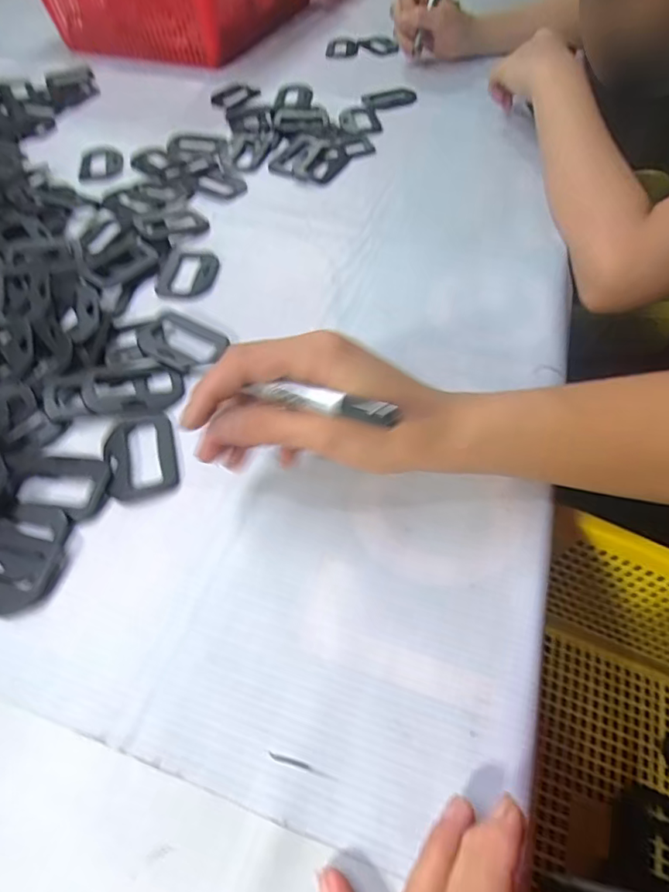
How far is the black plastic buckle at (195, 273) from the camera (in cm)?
42.9
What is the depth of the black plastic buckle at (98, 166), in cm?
54.0
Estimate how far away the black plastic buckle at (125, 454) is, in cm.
31.7
